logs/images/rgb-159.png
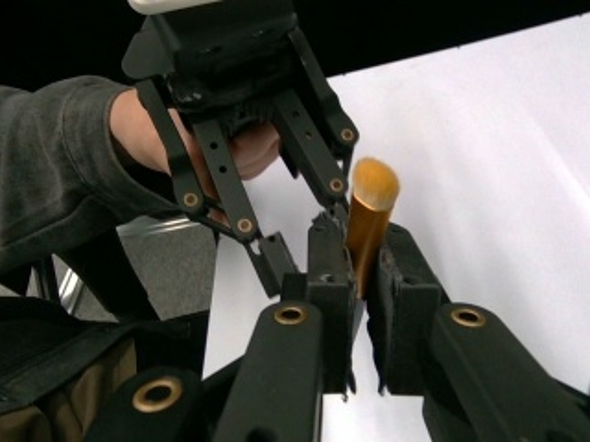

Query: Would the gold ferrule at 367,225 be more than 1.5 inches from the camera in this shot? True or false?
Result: True
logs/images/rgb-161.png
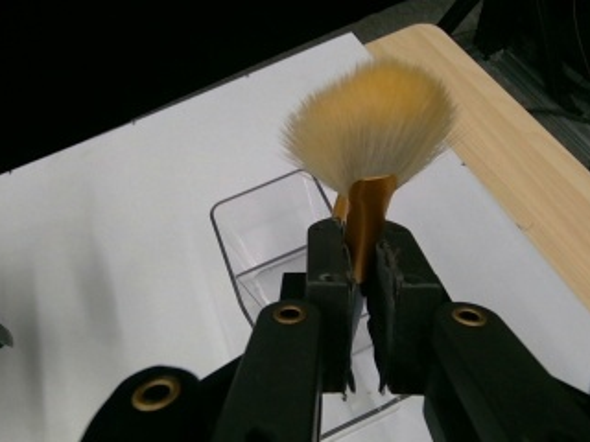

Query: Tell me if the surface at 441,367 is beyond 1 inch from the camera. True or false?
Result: True
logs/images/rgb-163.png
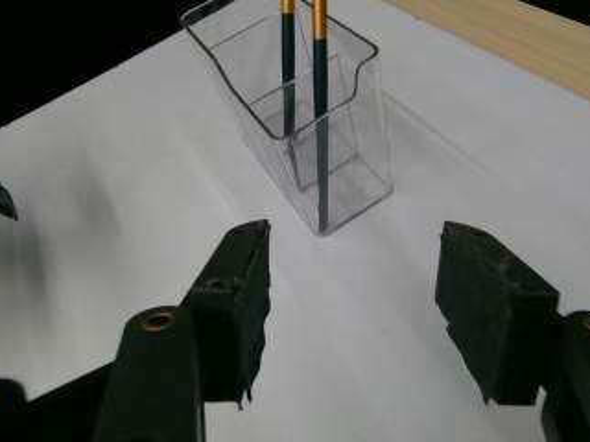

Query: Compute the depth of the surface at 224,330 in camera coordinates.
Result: ~3 inches
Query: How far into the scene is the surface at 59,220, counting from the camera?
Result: ~13 inches
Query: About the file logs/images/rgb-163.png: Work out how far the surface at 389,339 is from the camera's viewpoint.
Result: ~8 inches
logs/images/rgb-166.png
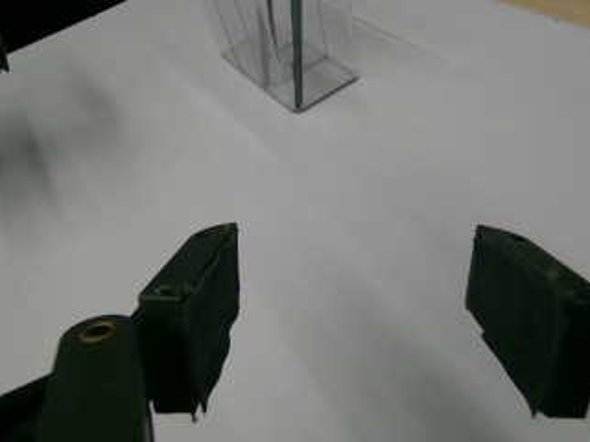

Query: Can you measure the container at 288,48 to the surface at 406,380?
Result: ~8 inches
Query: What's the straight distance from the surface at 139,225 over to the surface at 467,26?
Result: ~11 inches
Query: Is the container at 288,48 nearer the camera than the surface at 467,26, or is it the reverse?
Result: The container at 288,48
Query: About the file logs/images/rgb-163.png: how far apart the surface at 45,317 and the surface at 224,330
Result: ~10 inches
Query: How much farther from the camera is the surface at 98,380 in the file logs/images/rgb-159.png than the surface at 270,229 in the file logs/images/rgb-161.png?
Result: 5 inches
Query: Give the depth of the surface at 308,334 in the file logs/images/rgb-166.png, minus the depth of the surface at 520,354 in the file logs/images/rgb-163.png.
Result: 5 inches
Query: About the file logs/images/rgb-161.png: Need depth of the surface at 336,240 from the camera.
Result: ~4 inches
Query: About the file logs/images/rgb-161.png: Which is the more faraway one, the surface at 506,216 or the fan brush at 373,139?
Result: The surface at 506,216
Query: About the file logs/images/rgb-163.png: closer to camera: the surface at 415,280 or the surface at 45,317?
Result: The surface at 415,280
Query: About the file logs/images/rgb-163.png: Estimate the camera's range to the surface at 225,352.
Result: ~3 inches
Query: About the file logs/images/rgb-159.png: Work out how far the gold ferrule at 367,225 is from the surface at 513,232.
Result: ~9 inches
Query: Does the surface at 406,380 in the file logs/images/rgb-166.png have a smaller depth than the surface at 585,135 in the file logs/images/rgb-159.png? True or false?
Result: True
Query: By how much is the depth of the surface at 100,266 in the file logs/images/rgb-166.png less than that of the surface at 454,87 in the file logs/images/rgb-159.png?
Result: 5 inches
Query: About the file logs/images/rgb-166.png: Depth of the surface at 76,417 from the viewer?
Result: ~2 inches
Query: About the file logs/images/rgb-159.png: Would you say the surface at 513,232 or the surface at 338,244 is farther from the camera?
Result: The surface at 513,232
